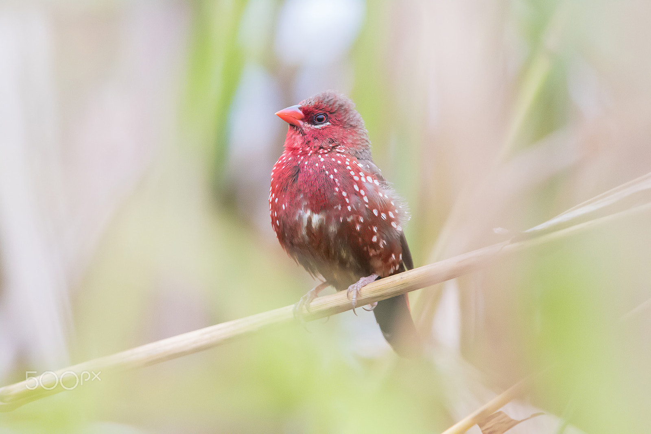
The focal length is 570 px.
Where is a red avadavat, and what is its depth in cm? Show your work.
Pixel: (341, 209)
Opposite edges: (300, 104), (400, 354)
Size in the image = √((400 − 300)² + (354 − 104)²) = 269 px
Actual size ≈ 8.6 cm
Distance = focal length × actual size / size in the image = 570 × 8.6 / 269 = 18.2 cm
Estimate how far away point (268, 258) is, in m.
0.197
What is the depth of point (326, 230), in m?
0.178
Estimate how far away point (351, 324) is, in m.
0.195
